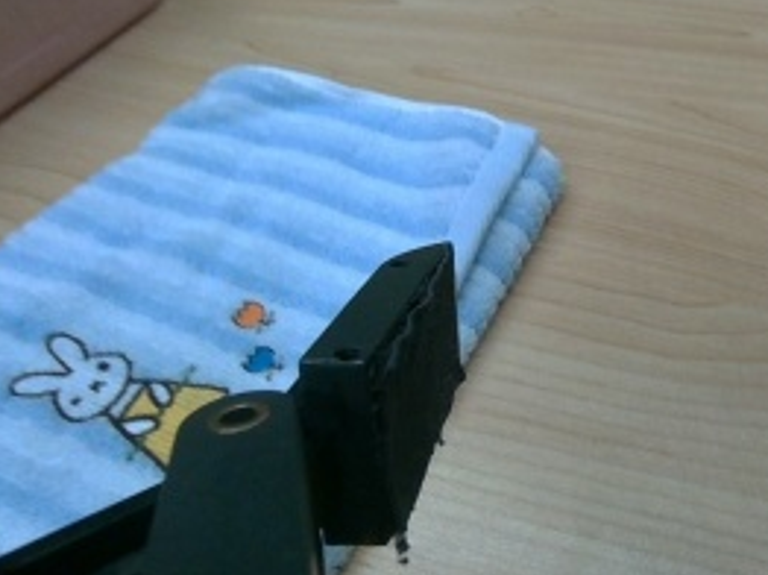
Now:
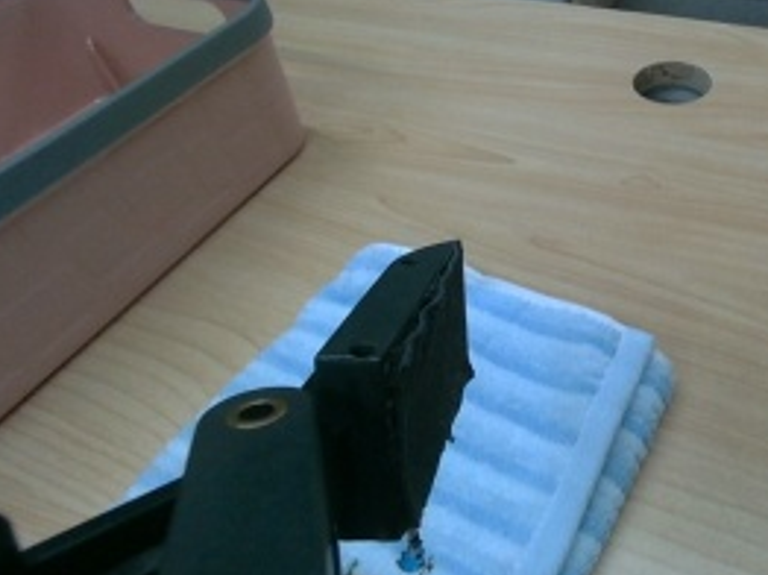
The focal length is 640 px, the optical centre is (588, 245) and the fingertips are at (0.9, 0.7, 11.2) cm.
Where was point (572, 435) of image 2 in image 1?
[445, 227]
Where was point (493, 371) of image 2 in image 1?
[361, 180]
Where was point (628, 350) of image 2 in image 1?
[508, 142]
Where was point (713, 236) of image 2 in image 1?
[612, 54]
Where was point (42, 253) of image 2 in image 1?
out of view
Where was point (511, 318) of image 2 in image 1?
[382, 127]
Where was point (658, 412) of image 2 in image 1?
[543, 206]
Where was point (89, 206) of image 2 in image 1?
out of view
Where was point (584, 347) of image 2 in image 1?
[459, 141]
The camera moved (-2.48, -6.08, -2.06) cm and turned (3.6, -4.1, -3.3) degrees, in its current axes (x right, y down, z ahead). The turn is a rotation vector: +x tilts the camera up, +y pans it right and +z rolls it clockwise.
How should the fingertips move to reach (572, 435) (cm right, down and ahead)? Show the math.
Match in image 1: (445, 227)
Lens distortion: small
Corrected for the turn = (445, 227) rotated by (-3.6, 4.1, 3.3) degrees = (493, 260)
Shift in y = 260 − 435 = -175 px
Pixels from centre = 260 − 245 = 15 px
Depth = (focal length × move down − pixels from centre × move ahead) ÷ shift = (640 × (-6.08) − 15 × (-2.06)) ÷ (-175) = (-3891.2 − (-30.9)) ÷ (-175) = -3860.3 ÷ (-175) = 22.1 cm
Right of the camera = (x − centre x) × depth ÷ focal length = (572 − 588) × 22.1 ÷ 640 = -0.6 cm
Down from the camera = (y − centre y) × depth ÷ focal length = (435 − 245) × 22.1 ÷ 640 = 6.6 cm
From the fingertips = (right, down, depth) − fingertips = (-0.6, 6.6, 22.1) − (0.9, 0.7, 11.2) = (-1.5, 5.9, 10.9) cm
Between the fingers? no
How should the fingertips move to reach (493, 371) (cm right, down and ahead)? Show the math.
Match in image 1: (361, 180)
Lens distortion: small
Corrected for the turn = (361, 180) rotated by (-3.6, 4.1, 3.3) degrees = (415, 210)
Shift in y = 210 − 371 = -161 px
Pixels from centre = 210 − 245 = -35 px
Depth = (focal length × move down − pixels from centre × move ahead) ÷ shift = (640 × (-6.08) − (-35) × (-2.06)) ÷ (-161) = (-3891.2 − 72.1) ÷ (-161) = -3963.3 ÷ (-161) = 24.6 cm
Right of the camera = (x − centre x) × depth ÷ focal length = (493 − 588) × 24.6 ÷ 640 = -3.7 cm
Down from the camera = (y − centre y) × depth ÷ focal length = (371 − 245) × 24.6 ÷ 640 = 4.8 cm
From the fingertips = (right, down, depth) − fingertips = (-3.7, 4.8, 24.6) − (0.9, 0.7, 11.2) = (-4.6, 4.1, 13.4) cm
Between the fingers? no
